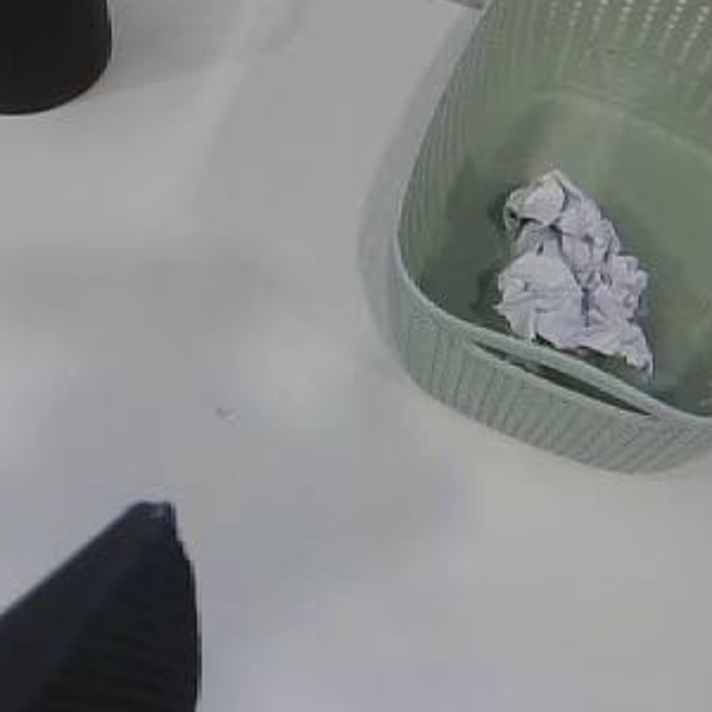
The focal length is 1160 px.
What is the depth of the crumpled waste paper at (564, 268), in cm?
44.6
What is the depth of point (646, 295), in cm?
50.5
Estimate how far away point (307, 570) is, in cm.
42.3
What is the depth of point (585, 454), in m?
0.449
